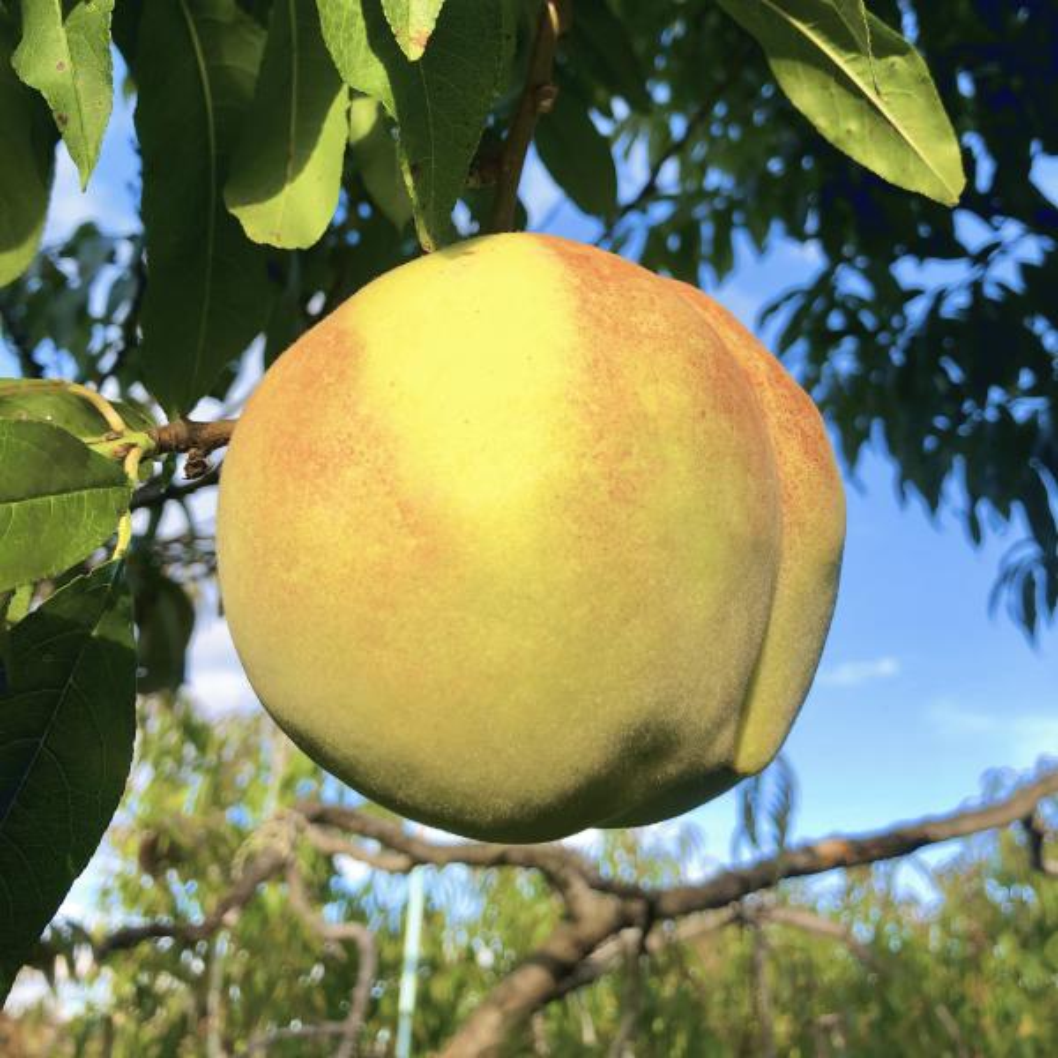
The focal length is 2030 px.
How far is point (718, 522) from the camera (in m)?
0.256
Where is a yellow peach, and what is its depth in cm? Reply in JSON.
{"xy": [529, 542], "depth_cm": 24.4}
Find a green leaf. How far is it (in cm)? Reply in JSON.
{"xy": [579, 154], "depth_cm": 38.0}
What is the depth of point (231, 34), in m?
0.325
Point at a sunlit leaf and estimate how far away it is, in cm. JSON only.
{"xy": [378, 159], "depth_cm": 33.0}
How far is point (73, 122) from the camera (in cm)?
26.1
